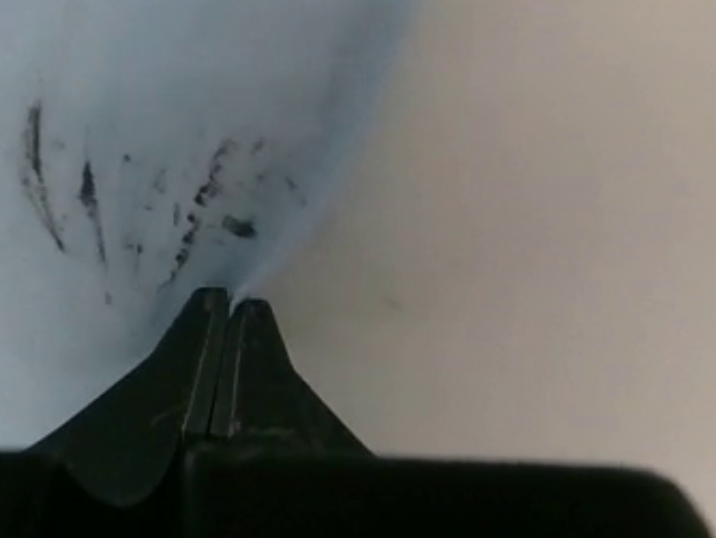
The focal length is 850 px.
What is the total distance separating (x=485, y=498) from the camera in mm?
35

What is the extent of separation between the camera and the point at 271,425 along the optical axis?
0.290ft

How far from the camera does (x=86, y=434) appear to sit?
8.3cm

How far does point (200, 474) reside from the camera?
1.34 inches

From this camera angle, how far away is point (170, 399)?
0.309 ft

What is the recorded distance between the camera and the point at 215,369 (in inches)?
4.16

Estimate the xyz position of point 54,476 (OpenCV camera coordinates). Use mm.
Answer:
(-14, 10, 39)

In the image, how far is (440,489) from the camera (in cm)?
3.5

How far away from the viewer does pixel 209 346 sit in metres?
0.115

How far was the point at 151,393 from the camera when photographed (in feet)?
0.316
